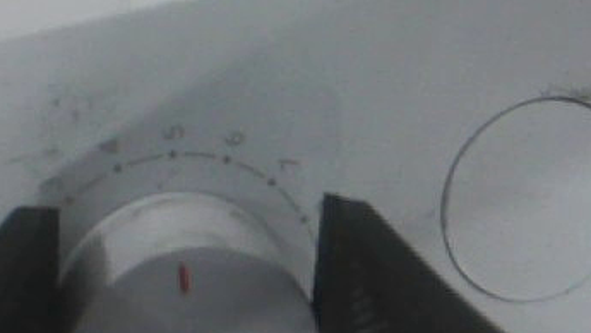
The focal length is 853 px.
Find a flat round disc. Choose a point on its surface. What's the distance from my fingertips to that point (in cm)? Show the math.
Where the fingertips would meet: pixel (186, 272), depth ≈ 12.0 cm
Flat round disc: pixel (536, 198), depth ≈ 14.0 cm
Forward = object depth − fingertip depth = 14.0 − 12.0 = 2.0 cm
Right of the fingertips ≈ 5.7 cm
Down from the fingertips ≈ -0.7 cm
Distance = √(forward² + right² + down²) = √(2.0² + 5.7² + (-0.7)²) = 6.1 cm
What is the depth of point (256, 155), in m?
0.129
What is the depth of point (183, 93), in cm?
12.5
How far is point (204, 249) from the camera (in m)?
0.111
